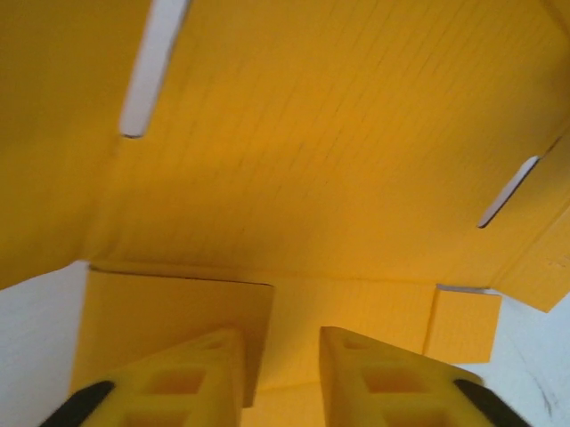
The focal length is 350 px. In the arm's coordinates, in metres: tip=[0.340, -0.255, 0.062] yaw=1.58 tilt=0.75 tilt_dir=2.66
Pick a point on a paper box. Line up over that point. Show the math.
Paper box: at (338, 160)
Going straight down, the gripper lands at: (268, 334)
Error right in the picture ≈ 0.013 m
Error up in the picture ≈ 0.051 m
Picture right, in the arm's axes = (cos(yaw), sin(yaw)) = (cos(1.58), sin(1.58)) = (-0.009, 1.000)
Picture up, in the arm's axes = (-sin(yaw), cos(yaw)) = (-1.000, -0.009)
Move = error right × picture right + error up × picture up = 0.013 × (-0.009, 1.000) + 0.051 × (-1.000, -0.009) = (-0.051, 0.013) m
Goal = tip + move = (0.340, -0.255) + (-0.051, 0.013) = (0.289, -0.242) m
Length of the move = √((-0.051)² + 0.013²) = 0.053 m
Lined up before moving (within 0.02 m)? 0.053 ≥ 0.02, so no
